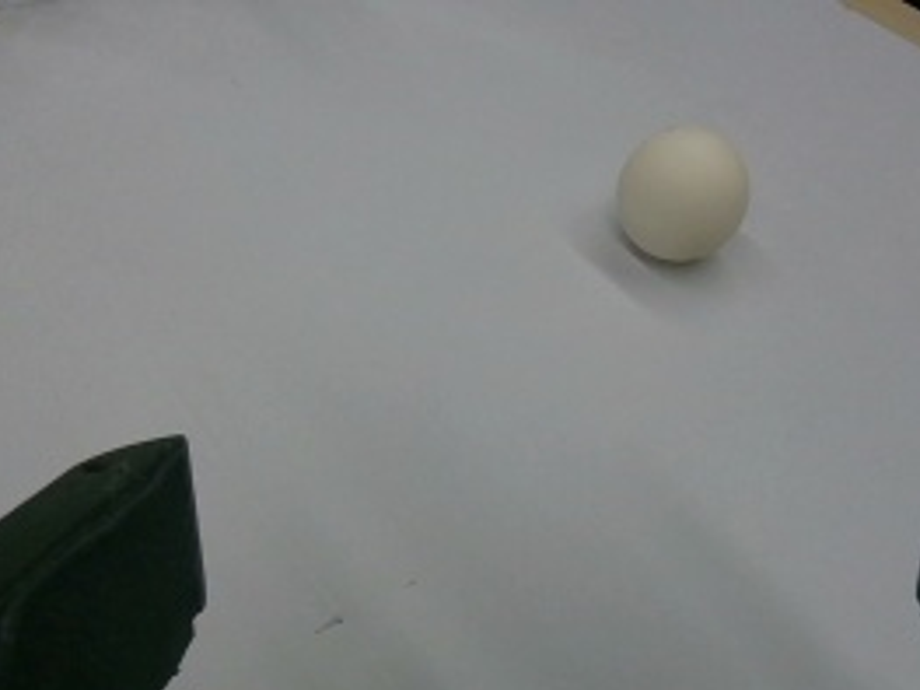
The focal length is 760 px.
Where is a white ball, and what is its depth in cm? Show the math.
Position in the image: (683, 176)
Opposite edges: (634, 242), (730, 145)
Apparent span = √((730 − 634)² + (242 − 145)²) = 136 px
Actual span ≈ 3.8 cm
Depth = focal length × actual span / apparent span = 760 × 3.8 / 136 = 21.2 cm
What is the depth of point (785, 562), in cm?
18.2
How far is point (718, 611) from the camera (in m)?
0.172
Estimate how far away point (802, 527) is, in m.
0.189
